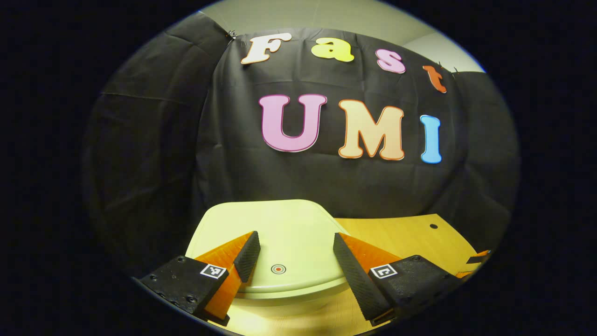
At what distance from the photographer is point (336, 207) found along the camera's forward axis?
676mm

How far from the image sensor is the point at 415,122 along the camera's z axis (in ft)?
1.691

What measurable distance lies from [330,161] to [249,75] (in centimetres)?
63.6

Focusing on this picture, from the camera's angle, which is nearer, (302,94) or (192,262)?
(192,262)

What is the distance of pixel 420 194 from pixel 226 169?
3.410ft

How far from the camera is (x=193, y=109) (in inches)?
19.68

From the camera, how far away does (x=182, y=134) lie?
47.6cm

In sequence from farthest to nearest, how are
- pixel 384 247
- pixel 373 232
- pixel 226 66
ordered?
pixel 226 66
pixel 373 232
pixel 384 247

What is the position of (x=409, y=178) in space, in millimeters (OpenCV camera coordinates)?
(549, 53, 579)

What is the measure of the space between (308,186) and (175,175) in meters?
0.608

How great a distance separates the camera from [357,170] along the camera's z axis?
0.619m

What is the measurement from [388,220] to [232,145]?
885 millimetres

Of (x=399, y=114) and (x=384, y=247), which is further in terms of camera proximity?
(x=399, y=114)

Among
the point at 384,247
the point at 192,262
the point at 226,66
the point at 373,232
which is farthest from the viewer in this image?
the point at 226,66

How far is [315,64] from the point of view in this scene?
0.529m

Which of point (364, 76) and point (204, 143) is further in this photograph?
point (204, 143)

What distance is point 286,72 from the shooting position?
21.64 inches

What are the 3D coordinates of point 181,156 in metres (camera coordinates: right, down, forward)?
(-0.514, -0.067, 0.496)

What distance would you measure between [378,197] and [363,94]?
1.818 feet

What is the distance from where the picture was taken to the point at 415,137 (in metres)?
0.532

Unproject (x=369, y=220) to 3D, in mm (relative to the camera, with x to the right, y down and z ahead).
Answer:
(339, 277, 605)

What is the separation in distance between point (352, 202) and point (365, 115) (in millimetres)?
458

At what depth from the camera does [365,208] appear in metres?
0.657
